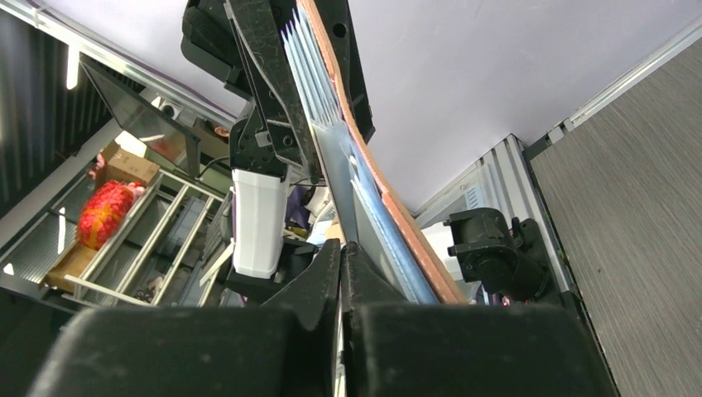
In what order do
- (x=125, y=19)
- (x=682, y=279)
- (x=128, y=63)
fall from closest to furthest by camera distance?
(x=682, y=279), (x=125, y=19), (x=128, y=63)

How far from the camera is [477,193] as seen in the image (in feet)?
2.243

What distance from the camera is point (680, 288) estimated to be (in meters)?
0.345

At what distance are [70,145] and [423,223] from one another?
4.401 meters

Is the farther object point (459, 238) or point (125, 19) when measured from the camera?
point (125, 19)

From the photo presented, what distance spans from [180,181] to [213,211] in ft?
1.655

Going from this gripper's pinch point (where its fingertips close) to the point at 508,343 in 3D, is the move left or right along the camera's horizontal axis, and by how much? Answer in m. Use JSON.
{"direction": "right", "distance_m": 0.018}

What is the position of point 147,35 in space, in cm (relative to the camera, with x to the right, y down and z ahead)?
(-34.4, -29.1, 61.4)

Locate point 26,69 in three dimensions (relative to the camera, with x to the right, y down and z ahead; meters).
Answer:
(-2.560, -1.071, 2.832)

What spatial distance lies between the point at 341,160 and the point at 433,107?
0.563 meters

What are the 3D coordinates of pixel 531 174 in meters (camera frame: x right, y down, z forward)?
(0.312, -0.047, 0.601)

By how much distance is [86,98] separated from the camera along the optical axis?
364.3 centimetres

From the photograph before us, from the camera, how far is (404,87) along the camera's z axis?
641 mm

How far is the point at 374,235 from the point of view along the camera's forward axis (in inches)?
5.02

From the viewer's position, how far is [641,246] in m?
0.392

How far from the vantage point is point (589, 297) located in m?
0.415

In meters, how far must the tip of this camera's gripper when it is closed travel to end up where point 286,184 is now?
0.245

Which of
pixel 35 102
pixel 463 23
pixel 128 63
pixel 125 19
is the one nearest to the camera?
pixel 463 23

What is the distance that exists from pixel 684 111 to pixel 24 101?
4077 millimetres

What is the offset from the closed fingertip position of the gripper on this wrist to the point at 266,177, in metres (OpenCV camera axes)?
(-0.081, -0.045, 0.223)

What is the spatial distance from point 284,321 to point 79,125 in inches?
186.75

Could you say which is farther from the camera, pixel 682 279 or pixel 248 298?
pixel 248 298

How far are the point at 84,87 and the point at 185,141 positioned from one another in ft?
12.834

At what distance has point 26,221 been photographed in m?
3.463

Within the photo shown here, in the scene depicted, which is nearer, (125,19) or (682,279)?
(682,279)

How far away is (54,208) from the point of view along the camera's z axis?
3.640m

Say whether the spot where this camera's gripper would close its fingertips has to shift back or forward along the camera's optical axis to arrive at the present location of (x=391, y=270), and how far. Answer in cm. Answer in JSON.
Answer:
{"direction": "back", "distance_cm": 3.4}
